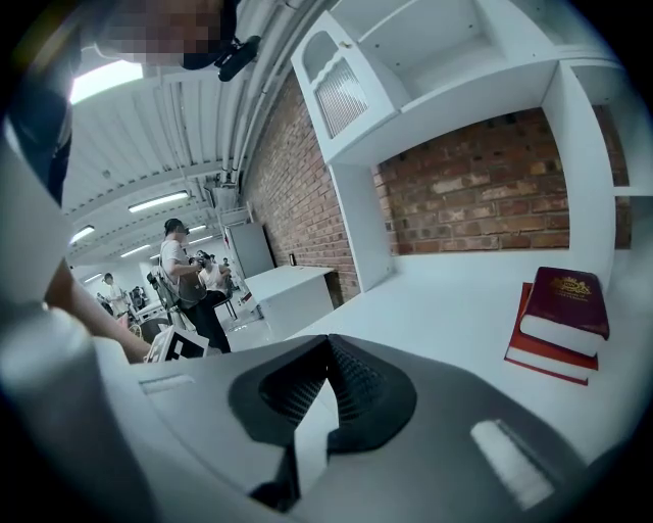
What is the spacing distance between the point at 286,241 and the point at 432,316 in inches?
68.07

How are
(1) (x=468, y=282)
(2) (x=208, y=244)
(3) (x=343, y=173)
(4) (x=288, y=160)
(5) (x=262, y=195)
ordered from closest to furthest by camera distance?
(1) (x=468, y=282)
(3) (x=343, y=173)
(4) (x=288, y=160)
(5) (x=262, y=195)
(2) (x=208, y=244)

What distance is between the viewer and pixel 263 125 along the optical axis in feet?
4.61

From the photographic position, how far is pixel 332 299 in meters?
1.33

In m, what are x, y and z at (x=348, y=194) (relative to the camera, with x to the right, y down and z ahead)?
(0.070, -0.239, 0.537)

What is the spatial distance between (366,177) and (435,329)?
1.969 ft

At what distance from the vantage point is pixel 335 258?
116.7 centimetres

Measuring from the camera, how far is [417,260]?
592 millimetres

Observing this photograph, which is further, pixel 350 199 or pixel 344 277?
pixel 344 277

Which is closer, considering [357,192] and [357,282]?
[357,192]

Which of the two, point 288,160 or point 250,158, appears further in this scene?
point 250,158

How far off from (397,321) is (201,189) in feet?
14.24

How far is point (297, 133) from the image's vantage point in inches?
39.56

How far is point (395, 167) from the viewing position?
58.9 cm

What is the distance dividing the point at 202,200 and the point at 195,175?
5.093 ft

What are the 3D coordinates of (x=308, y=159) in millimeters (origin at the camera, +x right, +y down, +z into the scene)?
(-152, -740, 1020)

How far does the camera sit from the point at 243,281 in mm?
2167

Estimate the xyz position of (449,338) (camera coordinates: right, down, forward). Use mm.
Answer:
(253, 166, 255)

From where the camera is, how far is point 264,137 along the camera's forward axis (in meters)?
1.47

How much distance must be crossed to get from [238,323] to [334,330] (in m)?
2.61

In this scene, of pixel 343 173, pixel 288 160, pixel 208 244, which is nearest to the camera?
pixel 343 173

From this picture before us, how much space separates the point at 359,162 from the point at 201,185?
3.80 metres

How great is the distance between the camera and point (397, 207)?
658 mm
